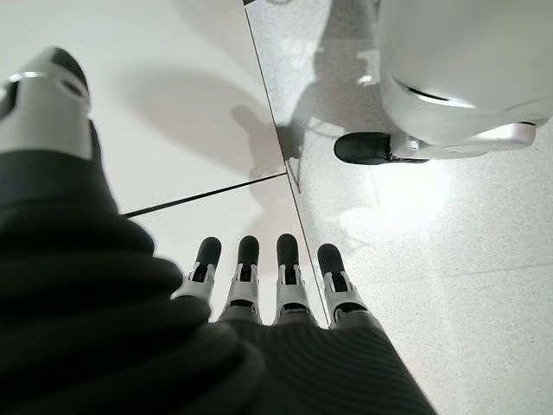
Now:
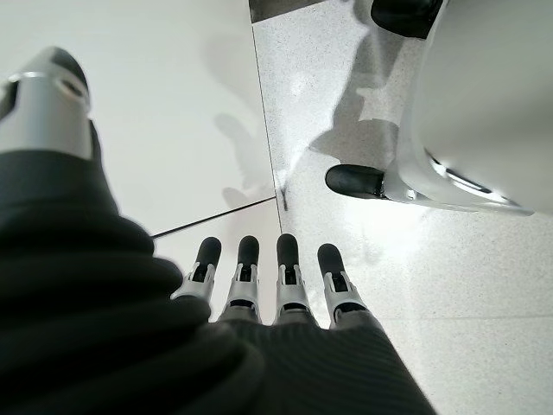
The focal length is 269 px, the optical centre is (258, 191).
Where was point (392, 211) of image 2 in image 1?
[405, 173]
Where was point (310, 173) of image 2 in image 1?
[319, 146]
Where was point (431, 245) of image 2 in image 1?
[448, 202]
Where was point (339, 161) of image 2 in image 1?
[346, 130]
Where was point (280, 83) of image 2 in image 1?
[279, 61]
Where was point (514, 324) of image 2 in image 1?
[541, 272]
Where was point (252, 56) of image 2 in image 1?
[248, 37]
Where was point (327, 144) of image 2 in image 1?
[333, 115]
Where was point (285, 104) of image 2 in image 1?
[286, 81]
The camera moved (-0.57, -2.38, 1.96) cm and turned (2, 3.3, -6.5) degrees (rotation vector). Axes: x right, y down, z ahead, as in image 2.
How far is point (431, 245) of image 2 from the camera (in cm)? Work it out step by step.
Same point in image 1: (448, 202)
Lens distortion: too large to triangulate
Depth by eye ≈ 56.2 cm
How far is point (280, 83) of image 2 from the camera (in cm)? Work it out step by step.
Same point in image 1: (279, 61)
Lens distortion: small
Without the rotation = (279, 61) rotated by (-2, -3.3, 6.5) degrees = (277, 75)
Shift in y = 75 - 83 = -8 px, too small to triangulate
Depth by eye ≈ 58.5 cm
